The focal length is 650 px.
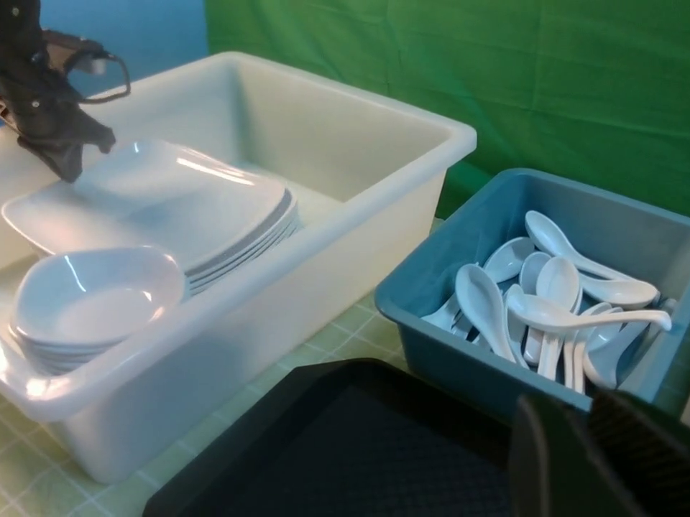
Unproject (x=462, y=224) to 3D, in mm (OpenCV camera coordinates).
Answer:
(120, -35, 668)

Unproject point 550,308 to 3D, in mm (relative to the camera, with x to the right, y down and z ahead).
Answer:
(201, 49, 638)

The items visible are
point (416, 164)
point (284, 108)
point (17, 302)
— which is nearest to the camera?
point (17, 302)

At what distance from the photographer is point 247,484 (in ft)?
1.691

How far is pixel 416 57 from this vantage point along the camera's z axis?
0.783 metres

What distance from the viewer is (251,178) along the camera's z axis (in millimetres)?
755

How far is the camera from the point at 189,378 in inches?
20.11

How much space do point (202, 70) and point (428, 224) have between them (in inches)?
14.33

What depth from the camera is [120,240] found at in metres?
0.673

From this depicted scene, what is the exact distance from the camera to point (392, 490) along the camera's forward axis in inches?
20.05

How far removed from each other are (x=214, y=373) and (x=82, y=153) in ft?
1.004

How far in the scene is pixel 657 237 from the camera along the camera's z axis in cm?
67.5

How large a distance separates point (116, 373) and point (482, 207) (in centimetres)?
42.1

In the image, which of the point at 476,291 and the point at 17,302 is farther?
the point at 476,291

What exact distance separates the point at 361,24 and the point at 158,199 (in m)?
0.330

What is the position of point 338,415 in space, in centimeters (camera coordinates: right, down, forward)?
(-0.5, 13.8, 56.9)

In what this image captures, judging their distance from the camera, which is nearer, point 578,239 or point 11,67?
point 11,67

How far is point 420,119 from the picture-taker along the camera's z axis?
717 millimetres

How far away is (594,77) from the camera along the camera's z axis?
66.4cm

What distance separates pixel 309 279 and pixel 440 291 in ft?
0.491

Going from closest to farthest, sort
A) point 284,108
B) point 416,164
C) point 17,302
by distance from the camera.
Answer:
point 17,302 < point 416,164 < point 284,108

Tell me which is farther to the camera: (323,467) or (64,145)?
(64,145)

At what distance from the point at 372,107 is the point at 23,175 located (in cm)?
39.0
